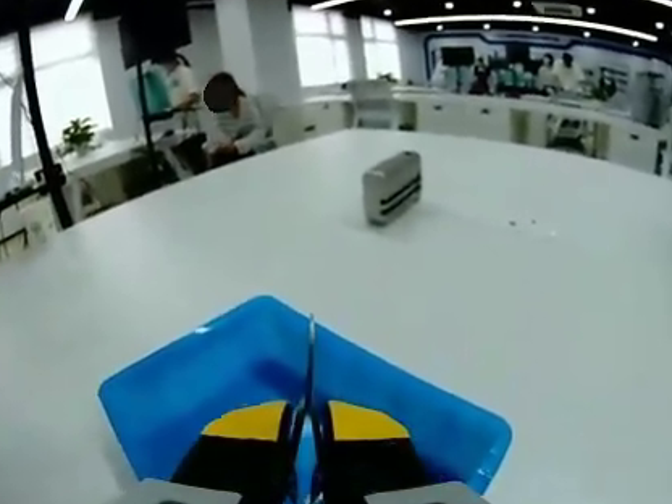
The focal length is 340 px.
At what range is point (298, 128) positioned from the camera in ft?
12.213

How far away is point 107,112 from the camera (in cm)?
323.6

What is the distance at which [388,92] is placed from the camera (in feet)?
8.590

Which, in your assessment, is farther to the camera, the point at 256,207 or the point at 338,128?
the point at 338,128

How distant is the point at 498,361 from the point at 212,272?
284 mm

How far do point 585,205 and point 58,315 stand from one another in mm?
721

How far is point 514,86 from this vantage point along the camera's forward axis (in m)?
4.189

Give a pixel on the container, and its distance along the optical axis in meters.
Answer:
[172,390], 0.172 meters

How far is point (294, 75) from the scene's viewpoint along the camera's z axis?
391.9 cm

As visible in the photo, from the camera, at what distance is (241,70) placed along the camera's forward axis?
3564mm

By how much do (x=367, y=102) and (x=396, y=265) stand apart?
278.0 cm

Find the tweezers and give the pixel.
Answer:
(310, 382)

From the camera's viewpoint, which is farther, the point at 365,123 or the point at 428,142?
the point at 365,123

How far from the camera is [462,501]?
0.166 feet

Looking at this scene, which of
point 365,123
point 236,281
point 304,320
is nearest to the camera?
point 304,320

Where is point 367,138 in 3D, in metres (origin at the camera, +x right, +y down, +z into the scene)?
(0.097, -0.335, 0.967)

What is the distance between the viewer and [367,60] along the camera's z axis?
548.1 cm

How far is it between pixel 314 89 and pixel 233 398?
533.8 centimetres

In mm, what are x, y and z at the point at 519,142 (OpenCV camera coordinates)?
(1546, -879, 2444)
